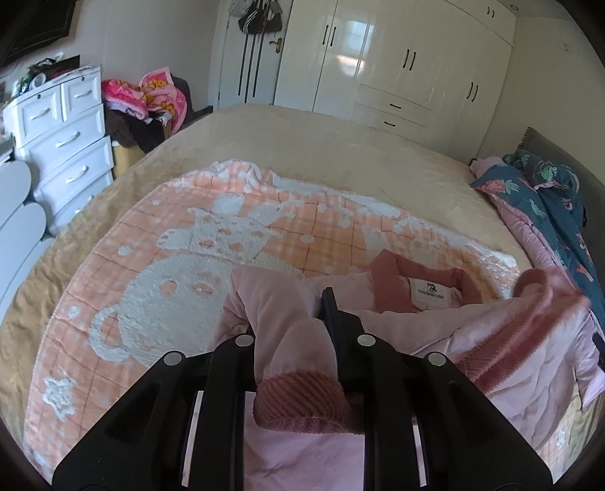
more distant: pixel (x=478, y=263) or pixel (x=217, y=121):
pixel (x=217, y=121)
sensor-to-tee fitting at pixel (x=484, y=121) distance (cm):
no tee fitting in this image
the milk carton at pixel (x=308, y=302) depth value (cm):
not in the image
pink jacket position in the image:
(x=416, y=328)
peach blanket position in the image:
(x=151, y=283)
